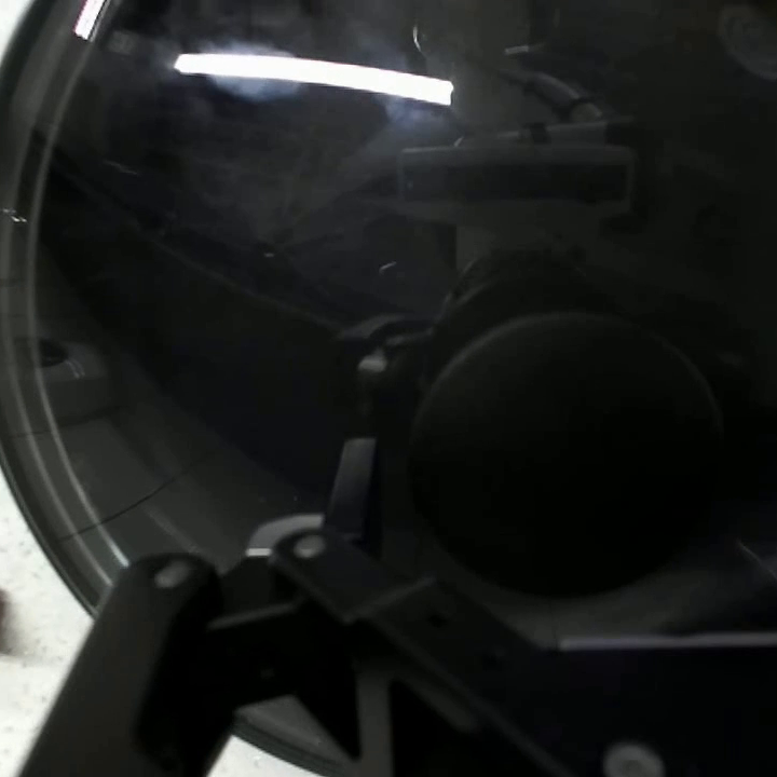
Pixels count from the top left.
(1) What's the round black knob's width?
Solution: I'd put it at 5.2 cm.
